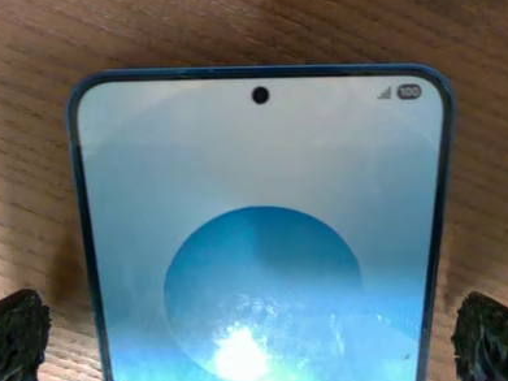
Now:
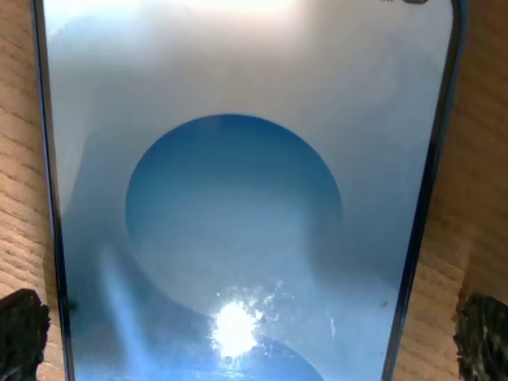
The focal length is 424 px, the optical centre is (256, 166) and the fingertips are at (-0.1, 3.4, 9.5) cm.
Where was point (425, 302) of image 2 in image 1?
[441, 344]
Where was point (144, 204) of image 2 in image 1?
[182, 290]
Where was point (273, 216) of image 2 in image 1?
[299, 287]
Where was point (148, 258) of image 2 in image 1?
[188, 337]
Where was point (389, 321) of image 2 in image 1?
[413, 371]
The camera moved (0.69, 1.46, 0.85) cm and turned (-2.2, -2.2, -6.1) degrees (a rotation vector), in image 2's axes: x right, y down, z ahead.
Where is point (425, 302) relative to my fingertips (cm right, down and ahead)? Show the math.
In image 1: (441, 344)
Lens distortion: small
With the camera's turn undone = (441, 344) rotated by (2.2, 2.2, 6.1) degrees = (438, 347)
Disparity in y = 347 - 302 = 45 px
Pixels from centre = 347 - 166 = 181 px
Depth = (focal length * move down - pixels from centre * move ahead) / disparity = (424 * 1.46 - 181 * 0.85) / 45 = (619.04 - 153.85) / 45 = 465.19 / 45 = 10.3 cm
Right of the camera = (x - centre x) * depth / focal length = (425 - 256) * 10.3 / 424 = 4.1 cm
Down from the camera = (y - centre y) * depth / focal length = (302 - 166) * 10.3 / 424 = 3.3 cm
From the fingertips = (right, down, depth) - fingertips = (4.1, 3.3, 10.3) - (-0.1, 3.4, 9.5) = (4.2, -0.1, 0.8) cm
Would the fingertips close on that exact spot? maybe
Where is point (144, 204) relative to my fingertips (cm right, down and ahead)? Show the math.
In image 1: (182, 290)
Lens distortion: small
With the camera's turn undone = (182, 290) rotated by (2.2, 2.2, 6.1) degrees = (188, 264)
Disparity in y = 264 - 204 = 60 px
Pixels from centre = 264 - 166 = 98 px
Depth = (focal length * move down - pixels from centre * move ahead) / disparity = (424 * 1.46 - 98 * 0.85) / 60 = (619.04 - 83.3) / 60 = 535.74 / 60 = 8.9 cm
Right of the camera = (x - centre x) * depth / focal length = (144 - 256) * 8.9 / 424 = -2.4 cm
Down from the camera = (y - centre y) * depth / focal length = (204 - 166) * 8.9 / 424 = 0.8 cm
From the fingertips = (right, down, depth) - fingertips = (-2.4, 0.8, 8.9) - (-0.1, 3.4, 9.5) = (-2.3, -2.6, -0.6) cm
Would the fingertips close on that exact spot? no
